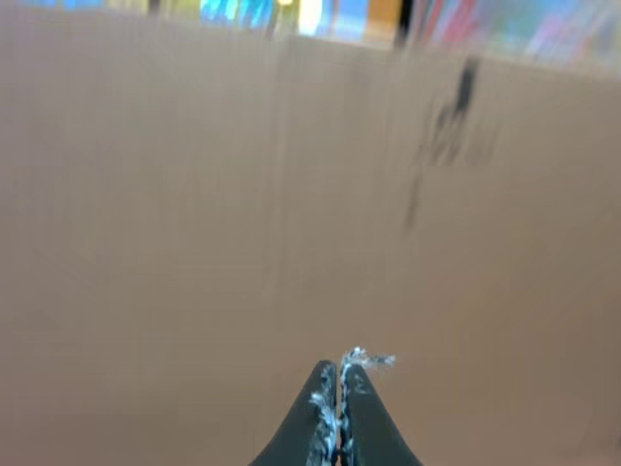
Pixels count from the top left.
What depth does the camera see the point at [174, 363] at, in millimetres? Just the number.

577

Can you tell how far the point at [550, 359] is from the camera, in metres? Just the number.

0.749

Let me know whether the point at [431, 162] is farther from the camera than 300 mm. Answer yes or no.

yes

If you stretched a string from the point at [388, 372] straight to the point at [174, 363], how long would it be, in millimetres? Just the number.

326

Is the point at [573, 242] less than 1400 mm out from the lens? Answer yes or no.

yes

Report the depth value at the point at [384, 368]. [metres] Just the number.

0.664

